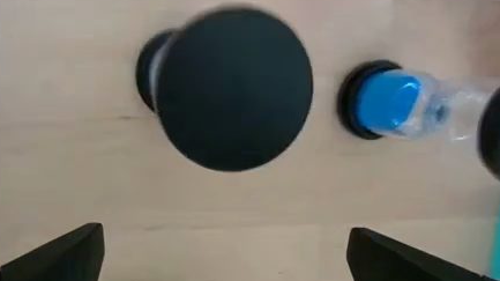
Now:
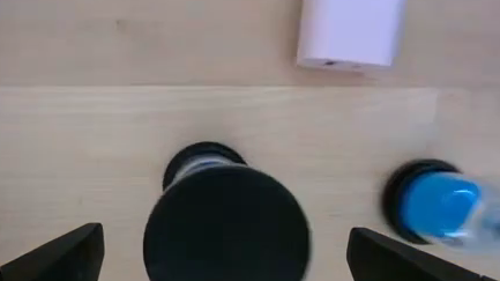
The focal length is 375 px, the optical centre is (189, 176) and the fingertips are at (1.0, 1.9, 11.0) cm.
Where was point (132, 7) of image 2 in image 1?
out of view
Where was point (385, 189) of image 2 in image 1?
[341, 88]
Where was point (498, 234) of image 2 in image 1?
[438, 117]
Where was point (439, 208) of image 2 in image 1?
[388, 103]
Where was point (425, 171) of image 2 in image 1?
[375, 71]
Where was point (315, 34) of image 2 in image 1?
out of view
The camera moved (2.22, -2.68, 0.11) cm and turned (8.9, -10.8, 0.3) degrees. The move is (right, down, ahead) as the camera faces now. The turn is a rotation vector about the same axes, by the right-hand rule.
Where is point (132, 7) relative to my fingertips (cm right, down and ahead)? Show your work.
Same point in image 1: out of view, so can't triangulate
Depth by eye ~ 18.6 cm
Right of the camera = (x - centre x) * depth / focal length = (132 - 189) * 18.6 / 375 = -2.8 cm
Down from the camera = (y - centre y) * depth / focal length = (7 - 176) * 18.6 / 375 = -8.4 cm
From the fingertips = (right, down, depth) - fingertips = (-2.8, -8.4, 18.6) - (1.0, 1.9, 11.0) = (-3.8, -10.3, 7.6) cm
Between the fingers? no
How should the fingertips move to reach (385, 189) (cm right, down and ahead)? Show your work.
Same point in image 1: (341, 88)
Lens distortion: small
Corrected for the turn = (341, 88) rotated by (-8.9, 10.8, -0.3) degrees = (426, 141)
Disparity in y = 141 - 189 = -48 px
Pixels from centre = 141 - 176 = -35 px
Depth = (focal length * move down - pixels from centre * move ahead) / disparity = (375 * (-2.68) - (-35) * 0.11) / (-48) = (-1005 - (-3.85)) / (-48) = -1001.15 / (-48) = 20.9 cm
Right of the camera = (x - centre x) * depth / focal length = (385 - 189) * 20.9 / 375 = 10.9 cm
Down from the camera = (y - centre y) * depth / focal length = (189 - 176) * 20.9 / 375 = 0.7 cm
From the fingertips = (right, down, depth) - fingertips = (10.9, 0.7, 20.9) - (1.0, 1.9, 11.0) = (9.9, -1.2, 9.9) cm
Between the fingers? no
